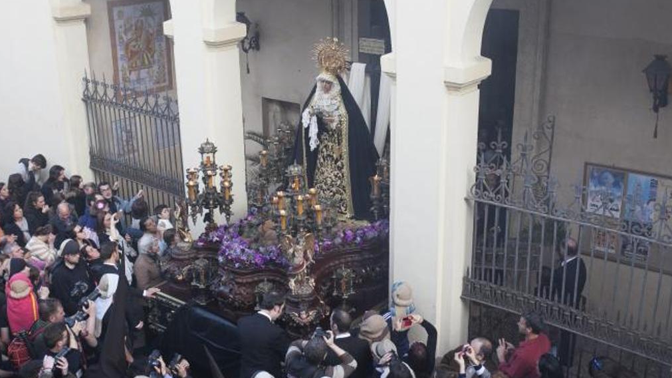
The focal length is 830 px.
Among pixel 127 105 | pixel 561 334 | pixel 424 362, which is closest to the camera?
pixel 424 362

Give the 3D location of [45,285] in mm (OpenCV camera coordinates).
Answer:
(-2529, 836, 7239)

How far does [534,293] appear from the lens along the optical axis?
7117 millimetres

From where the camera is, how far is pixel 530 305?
259 inches

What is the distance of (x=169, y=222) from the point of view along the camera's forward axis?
823 centimetres

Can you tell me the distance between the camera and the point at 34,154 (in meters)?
10.8

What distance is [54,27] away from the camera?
32.2ft

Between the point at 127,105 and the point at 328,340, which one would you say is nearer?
the point at 328,340

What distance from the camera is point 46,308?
237 inches

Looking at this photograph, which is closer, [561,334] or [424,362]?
[424,362]

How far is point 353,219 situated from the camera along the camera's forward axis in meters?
8.10

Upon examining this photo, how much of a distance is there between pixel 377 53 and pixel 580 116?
2621 millimetres

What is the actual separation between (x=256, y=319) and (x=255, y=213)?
85.8 inches

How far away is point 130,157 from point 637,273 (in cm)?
609

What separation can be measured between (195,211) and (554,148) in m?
3.64

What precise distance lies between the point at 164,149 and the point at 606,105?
15.4 feet

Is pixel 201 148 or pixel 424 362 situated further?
pixel 201 148

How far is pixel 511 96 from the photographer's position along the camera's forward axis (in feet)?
28.4

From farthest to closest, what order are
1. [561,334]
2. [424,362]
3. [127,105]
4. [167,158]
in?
[167,158] → [127,105] → [561,334] → [424,362]

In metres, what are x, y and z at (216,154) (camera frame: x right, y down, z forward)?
(-1.23, -0.36, 8.50)

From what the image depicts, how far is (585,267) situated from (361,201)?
2.25 meters

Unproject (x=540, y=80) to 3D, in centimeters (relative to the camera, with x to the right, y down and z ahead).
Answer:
(204, -108, 822)

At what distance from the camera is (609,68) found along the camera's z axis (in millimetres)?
7820
